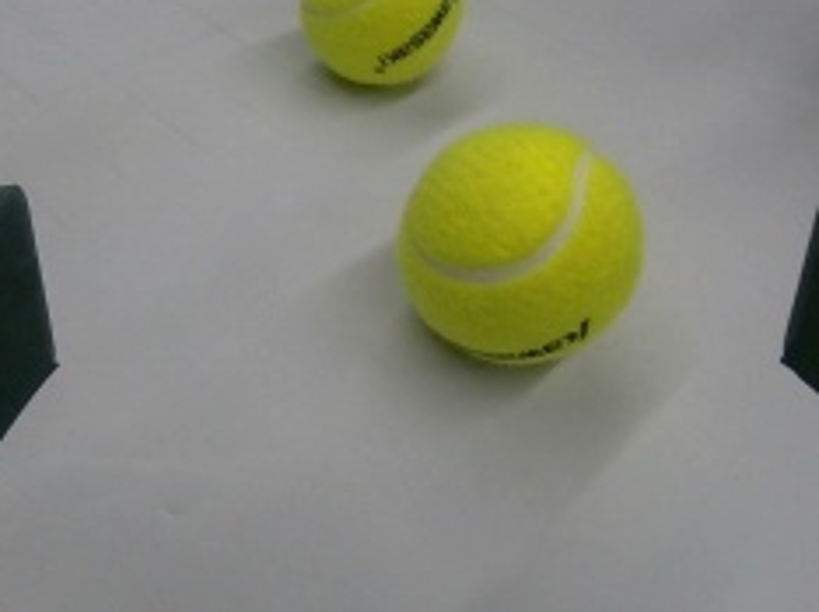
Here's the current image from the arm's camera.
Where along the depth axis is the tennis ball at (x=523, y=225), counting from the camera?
The camera is 18.5 cm from the tennis ball at (x=523, y=225).
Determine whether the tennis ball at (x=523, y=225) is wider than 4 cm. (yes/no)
yes
